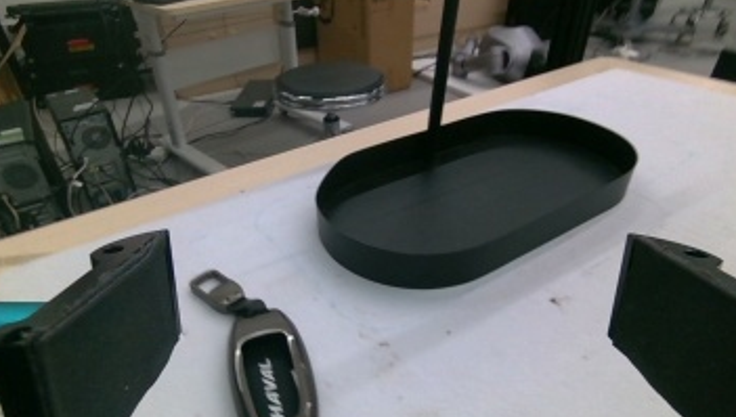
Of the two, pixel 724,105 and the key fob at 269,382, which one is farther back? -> pixel 724,105
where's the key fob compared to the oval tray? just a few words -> in front, to the left
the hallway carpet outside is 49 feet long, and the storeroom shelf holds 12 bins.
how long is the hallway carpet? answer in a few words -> 49 feet long
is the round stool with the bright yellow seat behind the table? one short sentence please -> the stool is behind the table, but its seat is black, not yellow.
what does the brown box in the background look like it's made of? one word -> cardboard
